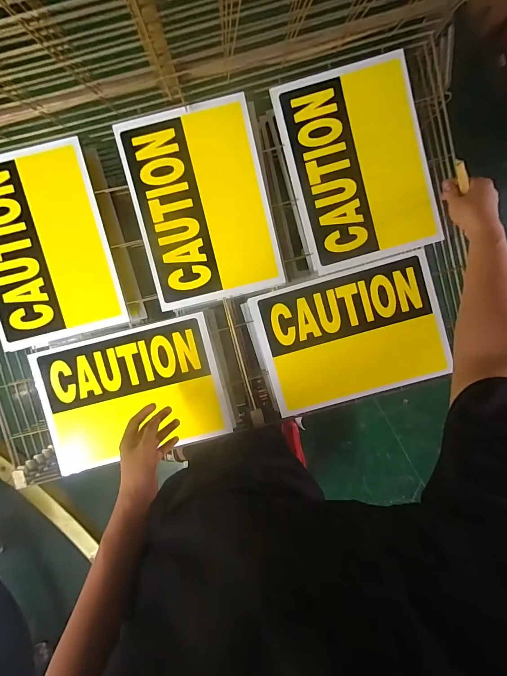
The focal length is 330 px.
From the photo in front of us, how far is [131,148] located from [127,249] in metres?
0.186

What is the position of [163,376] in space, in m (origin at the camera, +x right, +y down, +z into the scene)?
(-0.178, 0.076, 0.655)

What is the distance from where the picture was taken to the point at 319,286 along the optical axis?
646 millimetres

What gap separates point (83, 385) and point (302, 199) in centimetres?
56.2

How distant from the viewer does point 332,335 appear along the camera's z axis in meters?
0.656

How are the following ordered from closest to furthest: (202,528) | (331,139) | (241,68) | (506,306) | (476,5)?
(506,306), (202,528), (241,68), (331,139), (476,5)

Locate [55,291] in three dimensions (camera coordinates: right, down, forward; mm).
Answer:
(-387, -90, 642)

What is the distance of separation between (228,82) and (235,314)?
0.419 metres

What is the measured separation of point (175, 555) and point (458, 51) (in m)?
1.591

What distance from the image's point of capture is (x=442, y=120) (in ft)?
2.060

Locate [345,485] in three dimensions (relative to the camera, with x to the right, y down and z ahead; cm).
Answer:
(41.2, 66.0, 147.6)

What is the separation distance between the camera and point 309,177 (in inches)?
24.64

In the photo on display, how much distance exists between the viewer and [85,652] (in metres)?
0.359

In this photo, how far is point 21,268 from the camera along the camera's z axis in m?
0.636

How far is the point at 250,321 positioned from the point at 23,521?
62.82 inches

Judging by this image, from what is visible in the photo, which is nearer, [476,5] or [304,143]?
[304,143]

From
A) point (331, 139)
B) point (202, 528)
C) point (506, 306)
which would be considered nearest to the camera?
point (506, 306)

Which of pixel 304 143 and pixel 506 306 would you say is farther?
pixel 304 143

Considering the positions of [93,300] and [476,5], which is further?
[476,5]

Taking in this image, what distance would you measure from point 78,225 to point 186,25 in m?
0.364

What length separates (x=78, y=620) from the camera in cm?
37.5

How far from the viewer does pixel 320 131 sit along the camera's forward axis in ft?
2.025

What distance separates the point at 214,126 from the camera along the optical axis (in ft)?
1.989
